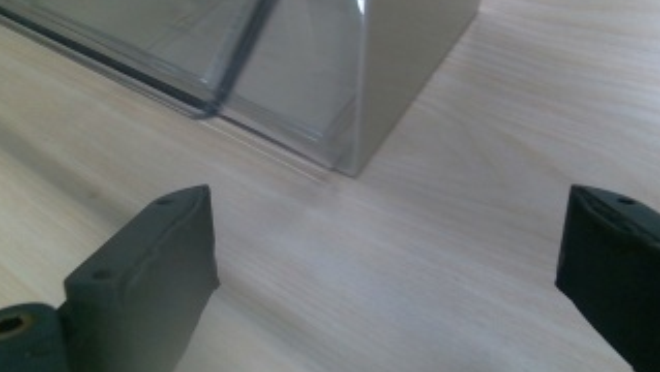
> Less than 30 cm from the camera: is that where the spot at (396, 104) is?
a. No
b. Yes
b
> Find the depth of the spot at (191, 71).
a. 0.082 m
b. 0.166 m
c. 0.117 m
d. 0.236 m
d
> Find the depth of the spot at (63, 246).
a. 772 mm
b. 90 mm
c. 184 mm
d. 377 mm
c
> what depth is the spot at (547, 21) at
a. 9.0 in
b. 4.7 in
a
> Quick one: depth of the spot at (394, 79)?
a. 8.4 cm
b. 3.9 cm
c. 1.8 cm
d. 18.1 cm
d
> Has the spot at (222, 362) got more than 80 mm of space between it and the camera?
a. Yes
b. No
a
